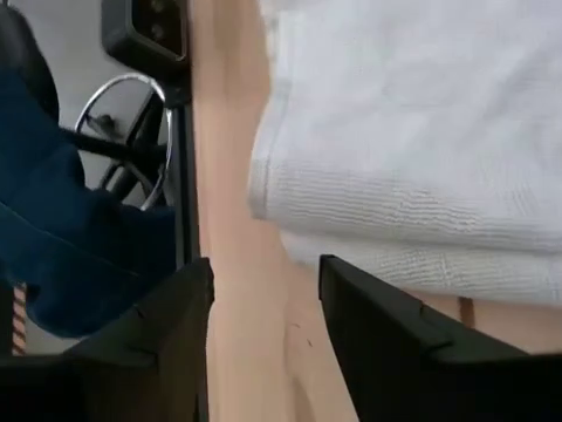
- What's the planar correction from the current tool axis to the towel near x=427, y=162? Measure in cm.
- To line the gripper up with the towel near x=427, y=162 in its own frame, it should move 6.9 cm to the right and 2.1 cm up.
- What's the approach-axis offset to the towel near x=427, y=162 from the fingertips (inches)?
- Along the tool axis, the towel near x=427, y=162 sits beyond the tool tip by 2.1 in.
